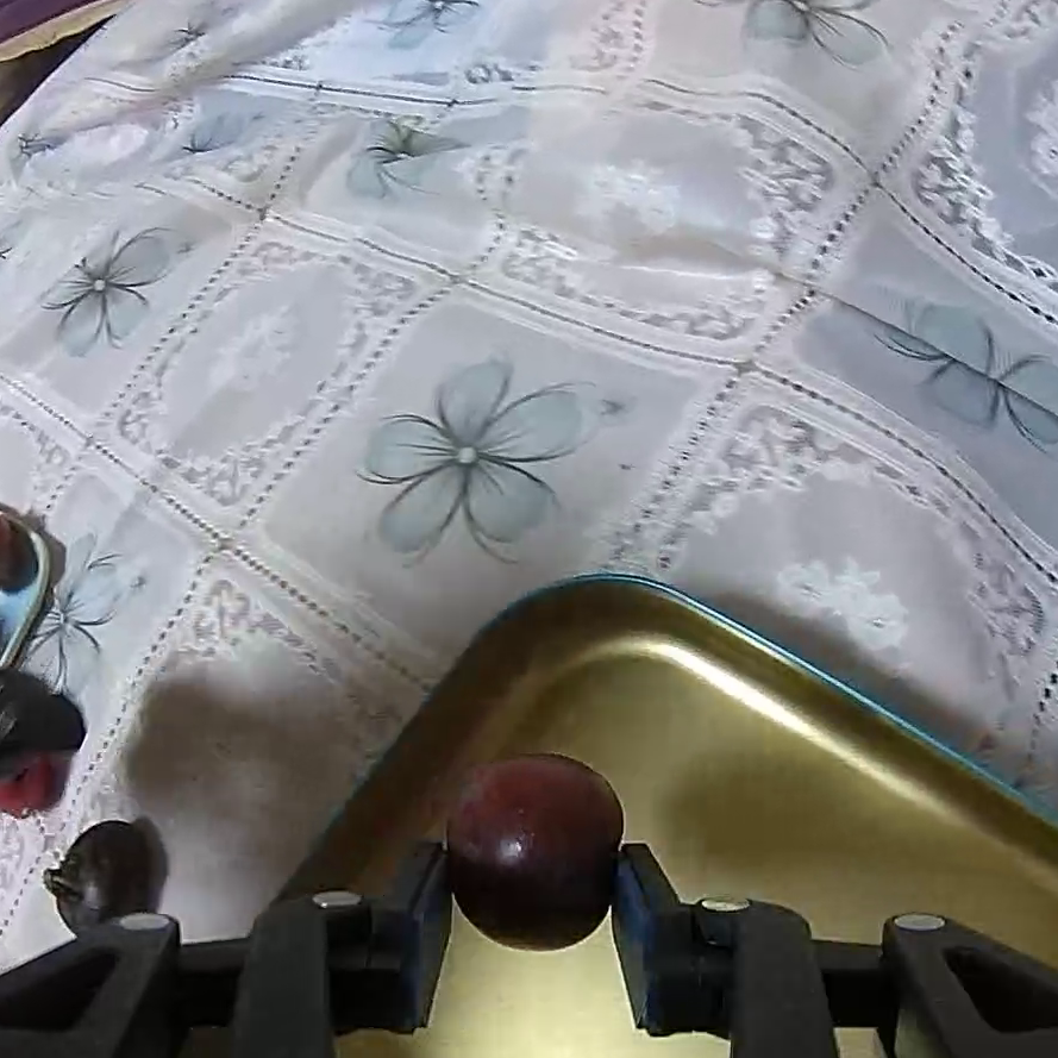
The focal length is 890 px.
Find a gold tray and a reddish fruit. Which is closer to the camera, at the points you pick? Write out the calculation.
Gold tray: at (757, 777), depth: about 21.4 cm
Reddish fruit: at (532, 831), depth: about 12.9 cm
Depths: 12.9 < 21.4
Closer: reddish fruit
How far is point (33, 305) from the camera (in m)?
0.377
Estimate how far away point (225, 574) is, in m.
0.291
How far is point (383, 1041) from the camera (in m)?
0.218
